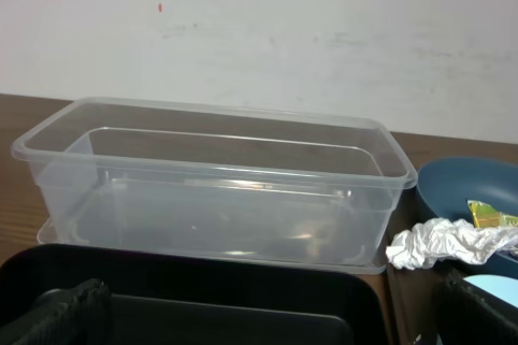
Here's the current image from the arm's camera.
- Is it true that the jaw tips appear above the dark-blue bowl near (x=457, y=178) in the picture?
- No
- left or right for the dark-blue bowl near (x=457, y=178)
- Right
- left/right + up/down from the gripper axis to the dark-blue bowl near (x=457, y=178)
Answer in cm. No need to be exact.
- Right: 24cm, then down: 13cm
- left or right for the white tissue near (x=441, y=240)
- Right
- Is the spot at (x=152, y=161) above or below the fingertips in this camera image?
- Above
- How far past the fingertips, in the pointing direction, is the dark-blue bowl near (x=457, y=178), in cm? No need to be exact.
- 32cm
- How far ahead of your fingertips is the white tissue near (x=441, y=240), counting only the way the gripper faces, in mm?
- 176mm
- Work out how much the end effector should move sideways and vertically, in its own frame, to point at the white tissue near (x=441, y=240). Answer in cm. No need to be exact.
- Right: 15cm, then down: 11cm
